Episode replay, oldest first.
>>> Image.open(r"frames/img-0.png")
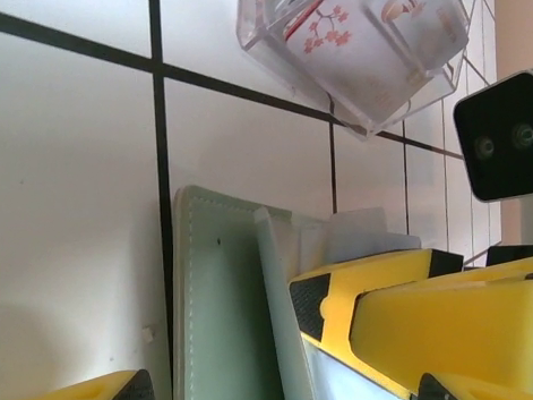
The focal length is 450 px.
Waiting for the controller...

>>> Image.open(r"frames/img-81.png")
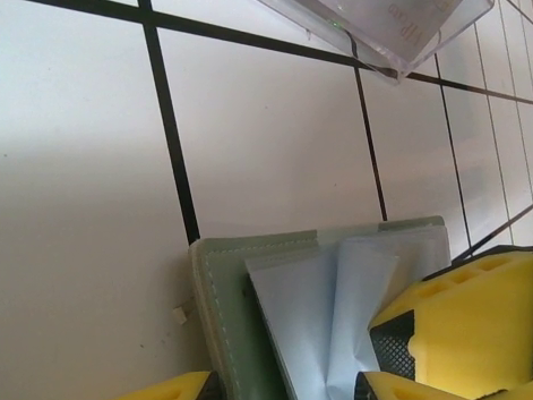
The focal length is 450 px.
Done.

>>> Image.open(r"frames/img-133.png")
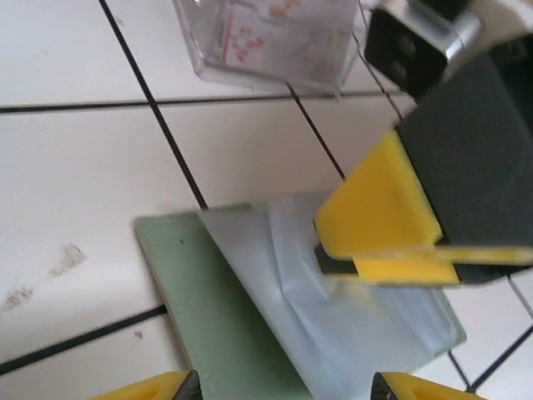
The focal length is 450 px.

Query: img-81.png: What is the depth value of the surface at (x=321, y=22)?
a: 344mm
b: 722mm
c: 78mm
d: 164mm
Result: d
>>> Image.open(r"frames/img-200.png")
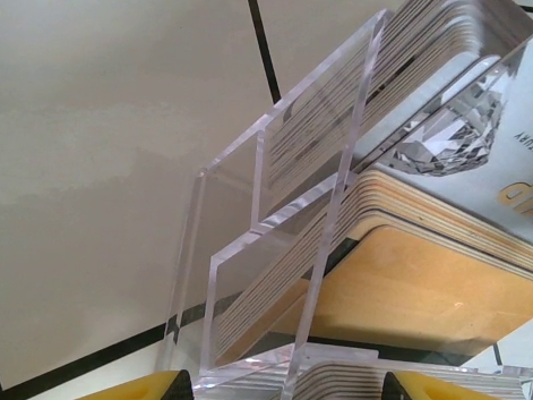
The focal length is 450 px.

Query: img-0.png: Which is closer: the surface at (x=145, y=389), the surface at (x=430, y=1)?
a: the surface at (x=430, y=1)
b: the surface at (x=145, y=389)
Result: b
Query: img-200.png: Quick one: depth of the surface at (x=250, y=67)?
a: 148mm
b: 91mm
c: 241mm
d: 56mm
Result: a
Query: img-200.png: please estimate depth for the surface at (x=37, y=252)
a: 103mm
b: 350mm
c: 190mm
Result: a
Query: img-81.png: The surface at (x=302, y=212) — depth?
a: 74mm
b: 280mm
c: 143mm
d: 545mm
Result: c
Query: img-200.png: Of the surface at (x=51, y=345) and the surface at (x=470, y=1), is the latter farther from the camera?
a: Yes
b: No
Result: b
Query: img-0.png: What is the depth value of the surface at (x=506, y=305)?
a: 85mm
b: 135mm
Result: a
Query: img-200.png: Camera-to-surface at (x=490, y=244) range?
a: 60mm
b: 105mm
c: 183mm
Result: b
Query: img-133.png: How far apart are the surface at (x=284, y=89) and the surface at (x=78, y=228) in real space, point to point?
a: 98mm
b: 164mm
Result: b
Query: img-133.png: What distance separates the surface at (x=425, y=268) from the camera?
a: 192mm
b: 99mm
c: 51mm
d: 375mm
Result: a
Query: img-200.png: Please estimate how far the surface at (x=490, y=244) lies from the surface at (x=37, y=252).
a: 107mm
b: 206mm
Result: a
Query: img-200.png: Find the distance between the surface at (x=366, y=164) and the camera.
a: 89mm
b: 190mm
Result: a
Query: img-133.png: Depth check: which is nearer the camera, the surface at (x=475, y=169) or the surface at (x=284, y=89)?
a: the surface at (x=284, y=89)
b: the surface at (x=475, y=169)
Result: b
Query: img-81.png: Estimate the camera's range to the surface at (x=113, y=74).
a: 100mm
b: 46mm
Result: a
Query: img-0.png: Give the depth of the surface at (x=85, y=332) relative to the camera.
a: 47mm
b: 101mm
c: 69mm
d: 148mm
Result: b
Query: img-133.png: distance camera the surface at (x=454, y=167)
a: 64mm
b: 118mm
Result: b
